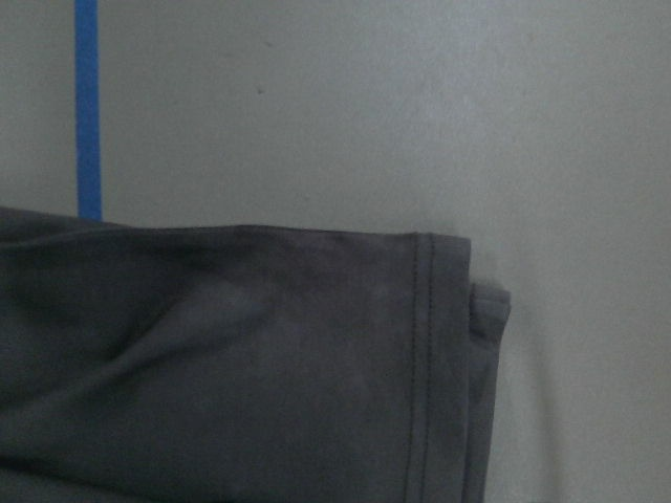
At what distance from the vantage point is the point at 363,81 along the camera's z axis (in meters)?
0.205

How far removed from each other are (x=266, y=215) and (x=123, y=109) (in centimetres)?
7.6

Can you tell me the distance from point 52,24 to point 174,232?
0.107m

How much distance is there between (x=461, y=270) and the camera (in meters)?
0.195

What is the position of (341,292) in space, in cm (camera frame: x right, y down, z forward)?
(0.2, 1.7, 19.6)

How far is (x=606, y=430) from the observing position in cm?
19.2

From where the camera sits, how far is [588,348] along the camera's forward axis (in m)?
0.195

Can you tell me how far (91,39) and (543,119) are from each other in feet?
0.641

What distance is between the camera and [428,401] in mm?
192

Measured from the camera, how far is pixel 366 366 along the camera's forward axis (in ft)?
0.635

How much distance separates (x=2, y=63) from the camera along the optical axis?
206 mm

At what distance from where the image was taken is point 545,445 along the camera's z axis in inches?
7.54

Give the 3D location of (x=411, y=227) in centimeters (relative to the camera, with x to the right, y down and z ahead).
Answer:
(3.1, -0.9, 19.9)

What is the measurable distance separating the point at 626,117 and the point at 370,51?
0.112 m

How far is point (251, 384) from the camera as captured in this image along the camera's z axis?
7.61 inches

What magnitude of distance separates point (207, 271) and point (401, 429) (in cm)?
9.9

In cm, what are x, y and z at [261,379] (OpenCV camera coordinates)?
(-3.0, 5.2, 19.3)

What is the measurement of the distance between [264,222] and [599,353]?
14.5 centimetres
